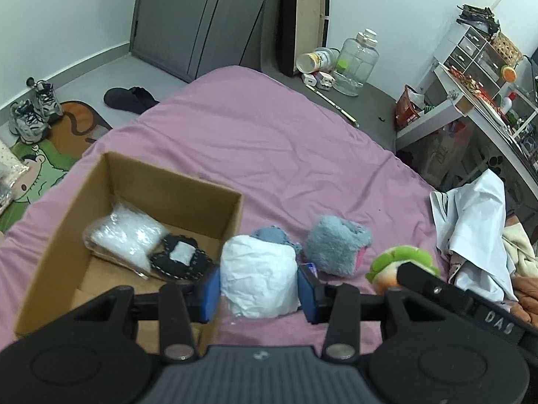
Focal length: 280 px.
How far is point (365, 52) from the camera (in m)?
0.694
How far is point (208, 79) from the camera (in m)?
0.525
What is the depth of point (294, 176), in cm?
44.3
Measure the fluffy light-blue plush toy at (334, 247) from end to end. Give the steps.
Actual span ≈ 7.0 cm
Edge pixels: (323, 271), (349, 220)
Apparent span = √((349 − 323)² + (271 − 220)²) = 57 px
